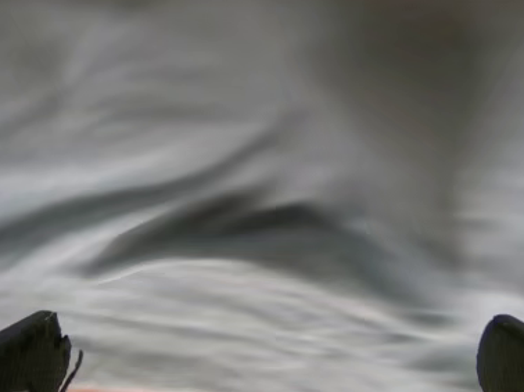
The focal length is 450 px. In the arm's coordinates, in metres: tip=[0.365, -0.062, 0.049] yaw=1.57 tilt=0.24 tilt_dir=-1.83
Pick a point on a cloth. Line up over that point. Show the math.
Cloth: at (273, 161)
Where the gripper would land: (315, 213)
Gap right in the image ≈ -0.014 m
Gap up in the image ≈ 0.017 m
Image right, in the arm's axes = (cos(yaw), sin(yaw)) = (cos(1.57), sin(1.57)) = (0.001, 1.000)
Image up, in the arm's axes = (-sin(yaw), cos(yaw)) = (-1.000, 0.001)
Move = gap right × image right + gap up × image up = -0.014 × (0.001, 1.000) + 0.017 × (-1.000, 0.001) = (-0.017, -0.014) m
Target = tip + move = (0.365, -0.062) + (-0.017, -0.014) = (0.348, -0.076) m
Distance to move = √((-0.017)² + (-0.014)²) = 0.022 m
Lined up before the move (within 0.02 m)? 0.022 ≥ 0.02, so no
